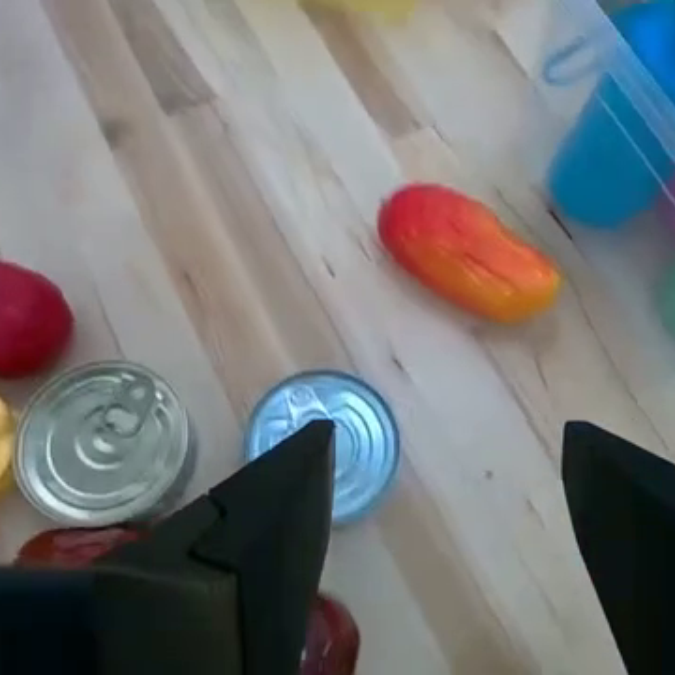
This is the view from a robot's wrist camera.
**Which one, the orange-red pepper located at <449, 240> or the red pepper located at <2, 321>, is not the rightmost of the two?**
The red pepper

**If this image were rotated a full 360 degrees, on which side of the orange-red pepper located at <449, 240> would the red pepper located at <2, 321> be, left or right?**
Left

